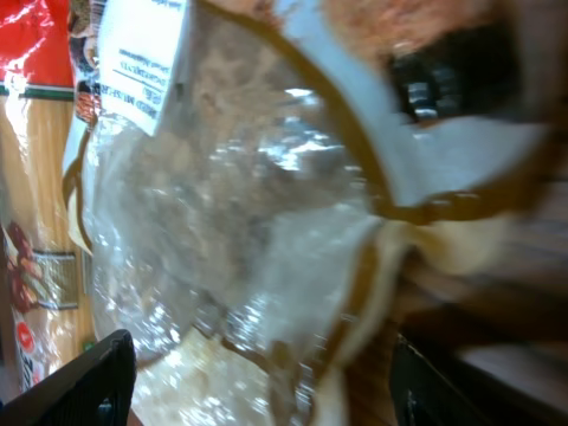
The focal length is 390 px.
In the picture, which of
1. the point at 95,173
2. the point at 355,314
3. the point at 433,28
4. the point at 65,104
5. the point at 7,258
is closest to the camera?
the point at 433,28

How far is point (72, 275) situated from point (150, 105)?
128 mm

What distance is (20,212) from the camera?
178mm

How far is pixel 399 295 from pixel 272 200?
1.64 inches

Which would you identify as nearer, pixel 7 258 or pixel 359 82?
pixel 359 82

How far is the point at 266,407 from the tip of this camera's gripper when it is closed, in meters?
0.019

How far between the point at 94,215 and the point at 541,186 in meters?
0.133

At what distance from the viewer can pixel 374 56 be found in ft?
0.218

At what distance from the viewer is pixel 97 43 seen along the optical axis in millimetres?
113

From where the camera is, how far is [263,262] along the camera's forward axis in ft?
0.297

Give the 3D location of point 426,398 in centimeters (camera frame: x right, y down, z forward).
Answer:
(2.8, 3.7, 7.8)

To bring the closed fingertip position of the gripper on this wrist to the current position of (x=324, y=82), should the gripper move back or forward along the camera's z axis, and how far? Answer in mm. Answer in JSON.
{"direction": "back", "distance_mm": 24}

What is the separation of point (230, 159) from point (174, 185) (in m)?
0.023

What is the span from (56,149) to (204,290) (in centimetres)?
11.3

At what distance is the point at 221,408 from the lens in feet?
0.368

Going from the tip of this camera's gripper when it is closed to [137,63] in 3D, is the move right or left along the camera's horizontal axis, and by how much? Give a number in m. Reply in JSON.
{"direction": "left", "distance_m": 0.034}

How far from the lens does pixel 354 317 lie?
0.086 m

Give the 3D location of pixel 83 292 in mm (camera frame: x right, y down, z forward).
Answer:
(-104, 41, 193)

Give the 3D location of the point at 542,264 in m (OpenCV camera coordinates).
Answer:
(0.051, 0.010, 0.078)

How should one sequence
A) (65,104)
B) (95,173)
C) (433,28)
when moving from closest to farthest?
1. (433,28)
2. (95,173)
3. (65,104)

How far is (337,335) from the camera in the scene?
0.289ft

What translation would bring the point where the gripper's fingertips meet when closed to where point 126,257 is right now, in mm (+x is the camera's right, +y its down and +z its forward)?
(-48, -19, 33)

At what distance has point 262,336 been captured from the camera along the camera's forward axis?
0.098 metres

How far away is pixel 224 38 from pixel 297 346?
0.072 m

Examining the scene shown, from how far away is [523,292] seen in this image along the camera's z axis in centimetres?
8.1

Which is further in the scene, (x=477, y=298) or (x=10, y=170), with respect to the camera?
(x=10, y=170)

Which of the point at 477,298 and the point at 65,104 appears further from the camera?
the point at 65,104
